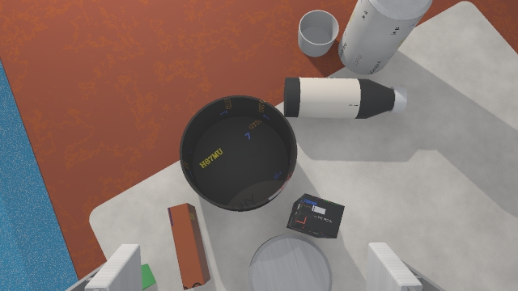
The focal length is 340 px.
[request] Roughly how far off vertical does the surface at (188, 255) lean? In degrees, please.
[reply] around 90 deg
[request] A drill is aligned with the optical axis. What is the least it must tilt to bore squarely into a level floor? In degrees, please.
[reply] around 15 deg
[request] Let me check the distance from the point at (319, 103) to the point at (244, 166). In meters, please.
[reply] around 0.112 metres
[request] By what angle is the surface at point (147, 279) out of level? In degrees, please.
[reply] around 90 deg
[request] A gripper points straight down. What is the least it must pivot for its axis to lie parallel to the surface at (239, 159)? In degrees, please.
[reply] around 90 deg
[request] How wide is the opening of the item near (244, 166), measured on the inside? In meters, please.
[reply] around 0.115 metres
